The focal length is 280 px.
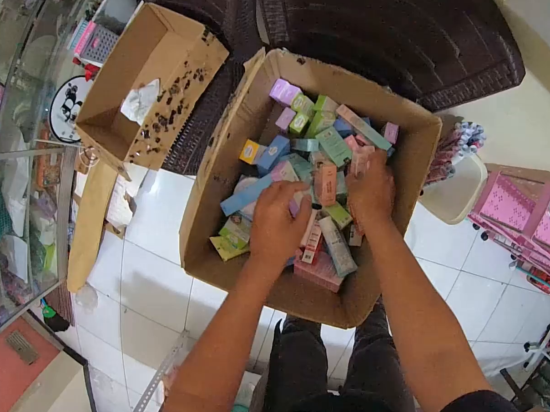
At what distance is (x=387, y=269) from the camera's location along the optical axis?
35.9cm

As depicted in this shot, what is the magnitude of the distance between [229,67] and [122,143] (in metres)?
0.340

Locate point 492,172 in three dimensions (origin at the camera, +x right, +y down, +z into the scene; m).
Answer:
(0.746, -0.115, 0.750)

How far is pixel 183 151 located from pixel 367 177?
46.1 centimetres

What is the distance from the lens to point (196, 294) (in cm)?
129.6

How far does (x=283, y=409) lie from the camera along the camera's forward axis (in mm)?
472

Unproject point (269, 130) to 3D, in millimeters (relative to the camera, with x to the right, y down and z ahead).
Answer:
(-17, -186, 677)

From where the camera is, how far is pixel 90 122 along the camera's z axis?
1.841 ft

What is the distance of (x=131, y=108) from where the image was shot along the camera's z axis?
2.052 feet

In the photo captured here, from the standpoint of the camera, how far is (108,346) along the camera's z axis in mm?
1288

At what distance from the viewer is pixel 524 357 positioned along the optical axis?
1.236m

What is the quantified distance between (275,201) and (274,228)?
40 mm

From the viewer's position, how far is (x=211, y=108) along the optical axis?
2.168 ft

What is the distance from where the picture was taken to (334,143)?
545 millimetres

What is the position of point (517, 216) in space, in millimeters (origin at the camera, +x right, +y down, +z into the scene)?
(907, 49, 768)
